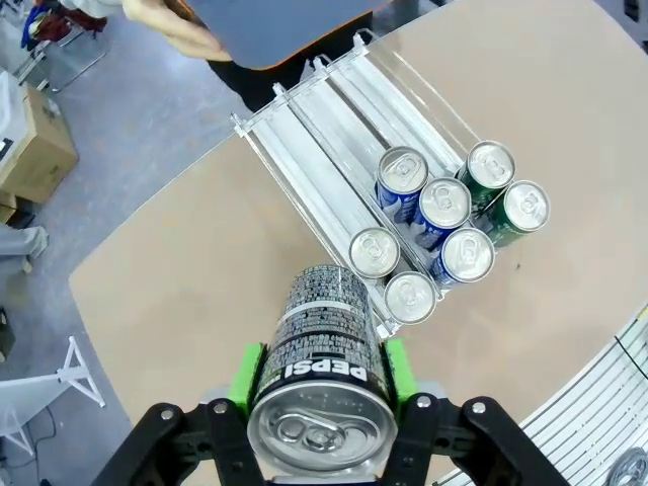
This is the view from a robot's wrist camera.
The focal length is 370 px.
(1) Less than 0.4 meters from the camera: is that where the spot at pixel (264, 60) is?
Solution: Yes.
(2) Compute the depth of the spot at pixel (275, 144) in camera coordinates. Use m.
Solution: Around 0.520 meters.
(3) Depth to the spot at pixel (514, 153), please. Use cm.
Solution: Around 46.8 centimeters.
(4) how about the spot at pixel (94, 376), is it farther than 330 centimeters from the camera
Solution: No.
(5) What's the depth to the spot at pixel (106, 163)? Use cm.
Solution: Around 162.7 centimeters.
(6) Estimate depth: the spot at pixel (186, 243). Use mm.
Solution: Around 524 millimeters.
